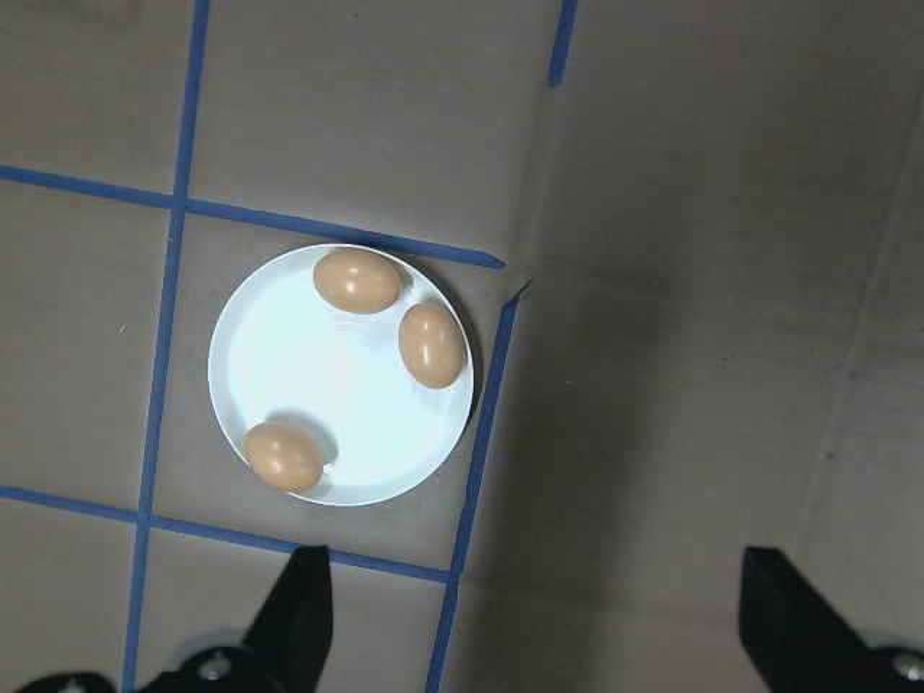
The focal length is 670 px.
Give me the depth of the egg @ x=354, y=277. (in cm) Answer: 42.6 centimetres
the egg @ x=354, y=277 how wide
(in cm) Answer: 5.8 centimetres
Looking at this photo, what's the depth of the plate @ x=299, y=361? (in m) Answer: 0.469 metres
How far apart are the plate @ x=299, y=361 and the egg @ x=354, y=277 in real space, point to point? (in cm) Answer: 8.3 centimetres
